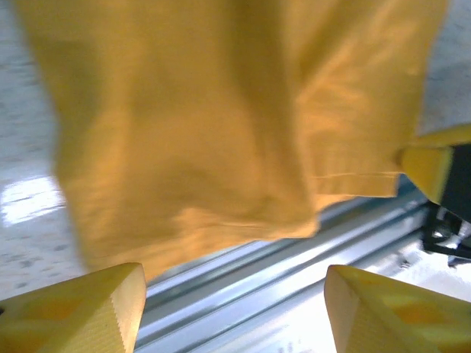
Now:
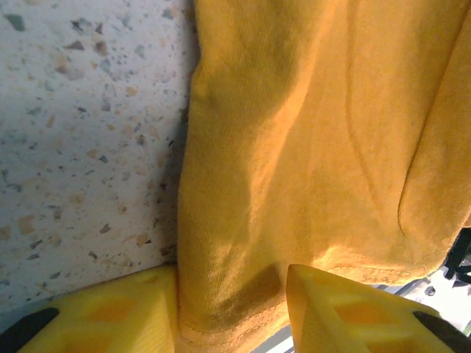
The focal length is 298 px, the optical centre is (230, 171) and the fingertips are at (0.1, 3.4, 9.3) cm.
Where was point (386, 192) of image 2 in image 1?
[239, 169]
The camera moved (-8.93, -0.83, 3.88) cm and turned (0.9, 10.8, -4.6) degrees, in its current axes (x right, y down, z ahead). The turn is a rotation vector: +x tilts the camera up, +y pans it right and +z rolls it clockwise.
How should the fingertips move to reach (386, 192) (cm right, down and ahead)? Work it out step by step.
Same point in image 1: (239, 169)
Lens distortion: small
With the camera's turn undone = (239, 169) rotated by (-0.9, -10.8, 4.6) degrees = (182, 172)
Shift in x = 182 - 386 = -204 px
Pixels from centre = 182 - 230 = -48 px
Depth = (focal length · move right - pixels from centre · move ahead) / shift = (298 · (-8.93) - (-48) · 3.88) / (-204) = (-2661.14 - (-186.24)) / (-204) = -2474.9 / (-204) = 12.1 cm
Right of the camera = (x - centre x) · depth / focal length = (386 - 230) · 12.1 / 298 = 6.3 cm
Down from the camera = (y - centre y) · depth / focal length = (192 - 171) · 12.1 / 298 = 0.9 cm
Offset = (right, down, depth) - fingertips = (6.3, 0.9, 12.1) - (0.1, 3.4, 9.3) = (6.2, -2.5, 2.8) cm
Between the fingers? no
